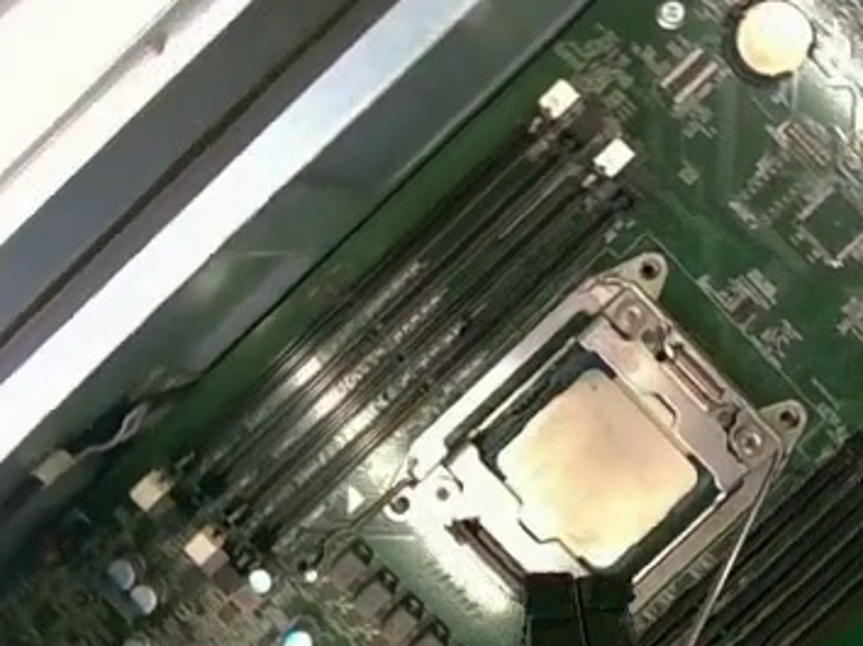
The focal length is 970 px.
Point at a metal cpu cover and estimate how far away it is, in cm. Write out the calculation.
Location: (600, 452)
Edges: (486, 555), (707, 359)
Apparent span = √((707 − 486)² + (555 − 359)²) = 295 px
Actual span ≈ 8.0 cm
Distance from the camera = focal length × actual span / apparent span = 970 × 8.0 / 295 = 26.3 cm
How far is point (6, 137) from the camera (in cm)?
29.0
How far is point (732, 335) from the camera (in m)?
0.26
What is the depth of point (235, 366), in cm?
26.5
